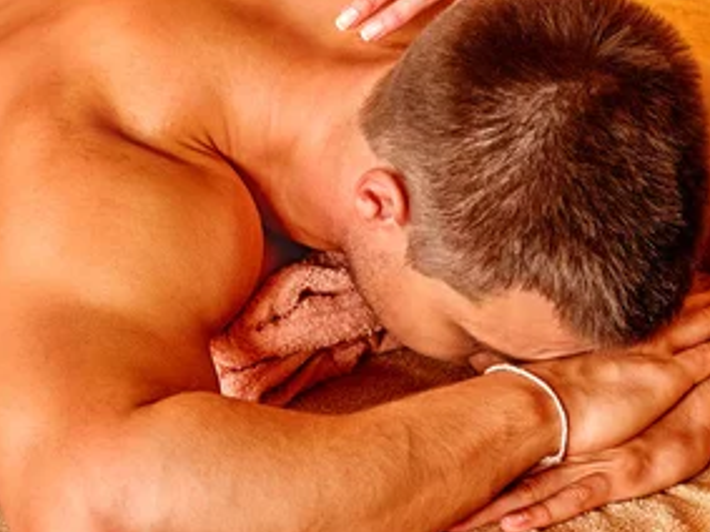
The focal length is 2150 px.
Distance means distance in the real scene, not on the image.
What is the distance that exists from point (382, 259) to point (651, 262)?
26cm

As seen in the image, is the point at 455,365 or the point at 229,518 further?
the point at 455,365

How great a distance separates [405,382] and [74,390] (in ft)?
1.51

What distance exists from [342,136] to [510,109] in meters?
0.25

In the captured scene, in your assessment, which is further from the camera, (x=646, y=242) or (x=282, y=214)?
(x=282, y=214)

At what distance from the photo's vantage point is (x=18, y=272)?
74.6 inches

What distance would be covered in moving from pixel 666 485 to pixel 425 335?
10.1 inches

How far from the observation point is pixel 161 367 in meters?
1.81

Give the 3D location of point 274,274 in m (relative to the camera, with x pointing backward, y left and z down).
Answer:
(-2.09, 0.08, 0.01)

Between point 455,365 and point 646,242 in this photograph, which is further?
point 455,365

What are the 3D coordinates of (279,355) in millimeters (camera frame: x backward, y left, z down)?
(-2061, 72, 85)

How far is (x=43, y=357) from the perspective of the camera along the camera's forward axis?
1800 mm

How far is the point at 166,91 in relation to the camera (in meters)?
2.08

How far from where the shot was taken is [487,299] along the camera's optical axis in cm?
183

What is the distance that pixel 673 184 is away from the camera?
1.76 metres

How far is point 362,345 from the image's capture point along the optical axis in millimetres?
2147

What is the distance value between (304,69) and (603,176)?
1.44 feet

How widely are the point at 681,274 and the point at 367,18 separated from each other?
408 mm

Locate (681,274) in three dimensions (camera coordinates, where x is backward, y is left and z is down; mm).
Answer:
(-1809, -277, 8)

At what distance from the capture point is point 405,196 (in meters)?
1.86

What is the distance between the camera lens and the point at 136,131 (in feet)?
6.75
